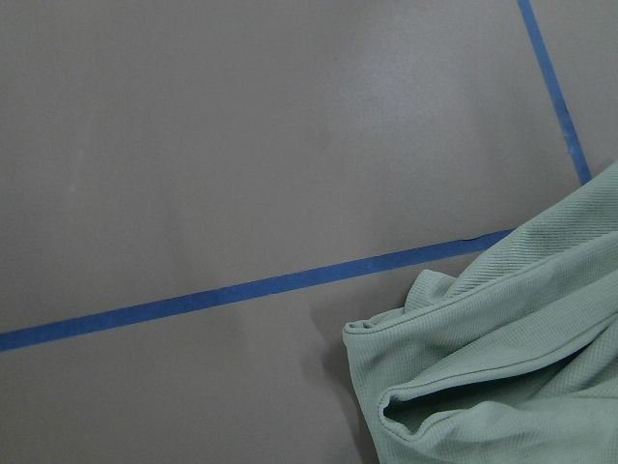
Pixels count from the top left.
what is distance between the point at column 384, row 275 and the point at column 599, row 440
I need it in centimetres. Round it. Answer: 15
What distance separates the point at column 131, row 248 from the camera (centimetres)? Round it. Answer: 27
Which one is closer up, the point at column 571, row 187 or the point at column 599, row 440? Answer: point at column 599, row 440
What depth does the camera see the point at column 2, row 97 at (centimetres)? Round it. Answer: 28
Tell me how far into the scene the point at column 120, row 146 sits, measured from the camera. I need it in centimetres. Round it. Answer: 28
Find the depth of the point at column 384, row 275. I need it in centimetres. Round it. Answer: 28
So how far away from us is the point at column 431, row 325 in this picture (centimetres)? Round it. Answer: 27
